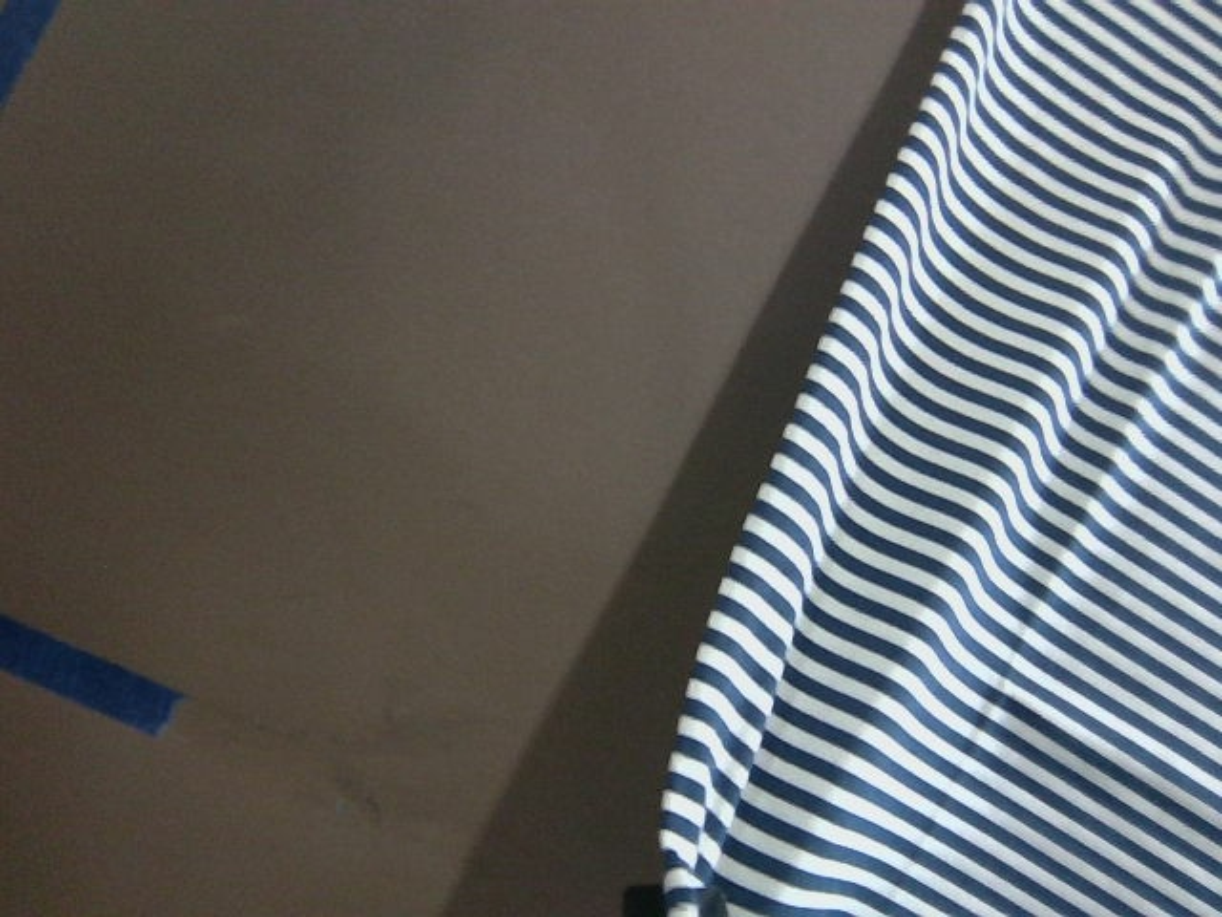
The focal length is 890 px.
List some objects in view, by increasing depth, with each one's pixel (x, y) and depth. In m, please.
blue tape strip: [92, 681]; 0.176 m
striped fabric: [961, 650]; 0.191 m

